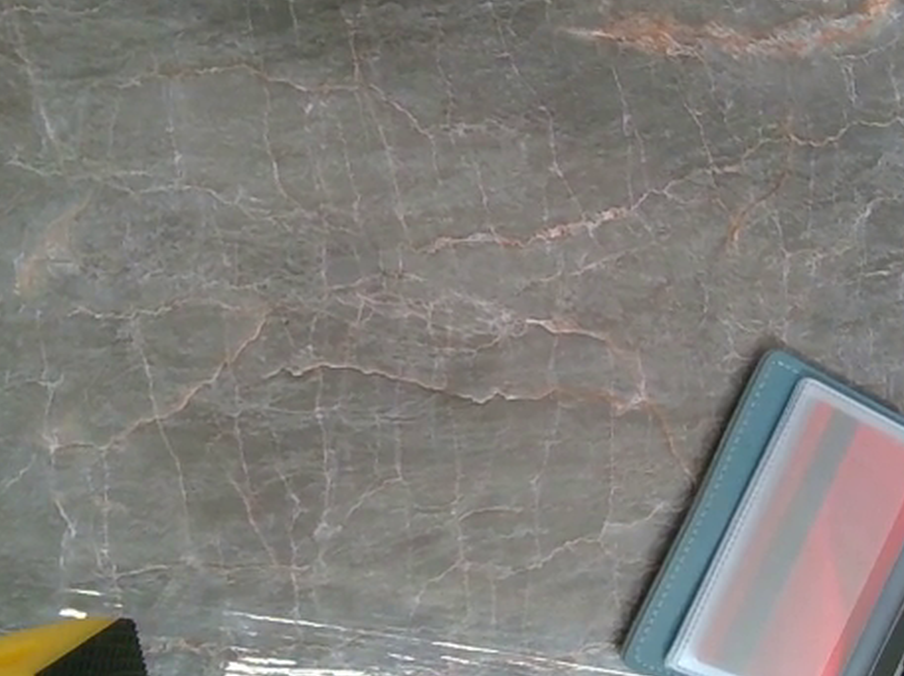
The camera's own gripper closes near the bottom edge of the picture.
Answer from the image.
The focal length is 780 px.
1. Approach-axis distance from fingertips to the card holder at (701, 536), please. Measure in millimeters.
about 119 mm
2. How far left or right of the fingertips is the card holder at (701, 536), in millimeters?
53 mm to the right
